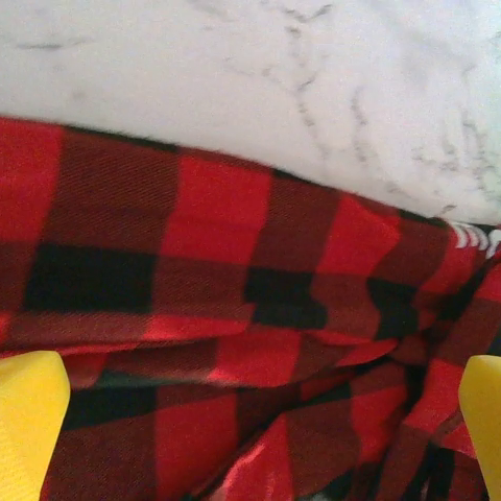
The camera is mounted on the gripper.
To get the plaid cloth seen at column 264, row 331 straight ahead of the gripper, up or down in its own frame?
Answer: Down.
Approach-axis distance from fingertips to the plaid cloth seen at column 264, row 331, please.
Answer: 6.3 cm forward.
